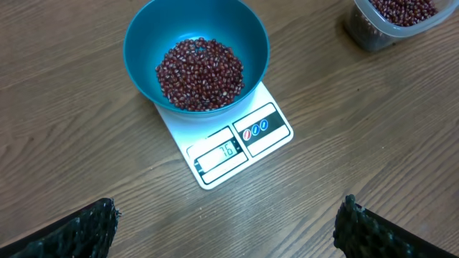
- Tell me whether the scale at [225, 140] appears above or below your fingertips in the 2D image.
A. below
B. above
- B. above
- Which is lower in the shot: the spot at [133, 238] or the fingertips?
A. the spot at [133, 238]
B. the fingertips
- A. the spot at [133, 238]
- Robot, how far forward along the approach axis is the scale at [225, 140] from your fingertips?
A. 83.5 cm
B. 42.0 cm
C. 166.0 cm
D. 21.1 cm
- D. 21.1 cm
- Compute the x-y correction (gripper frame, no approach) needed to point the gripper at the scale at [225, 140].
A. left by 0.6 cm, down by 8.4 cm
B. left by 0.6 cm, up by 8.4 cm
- A. left by 0.6 cm, down by 8.4 cm
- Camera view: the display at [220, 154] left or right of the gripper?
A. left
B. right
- A. left
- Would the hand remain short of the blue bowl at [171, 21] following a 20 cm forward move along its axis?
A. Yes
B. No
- A. Yes
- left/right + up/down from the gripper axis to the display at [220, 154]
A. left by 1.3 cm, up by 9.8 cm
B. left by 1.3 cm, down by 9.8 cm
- B. left by 1.3 cm, down by 9.8 cm
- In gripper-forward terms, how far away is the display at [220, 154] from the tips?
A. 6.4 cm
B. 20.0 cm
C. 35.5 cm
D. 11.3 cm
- B. 20.0 cm
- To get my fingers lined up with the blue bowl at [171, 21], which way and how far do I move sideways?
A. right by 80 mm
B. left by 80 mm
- B. left by 80 mm
